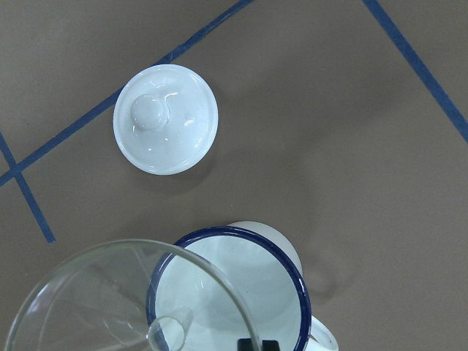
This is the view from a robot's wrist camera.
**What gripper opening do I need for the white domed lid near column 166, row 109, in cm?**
10.2 centimeters

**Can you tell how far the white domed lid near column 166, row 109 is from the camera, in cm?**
29.9 centimeters

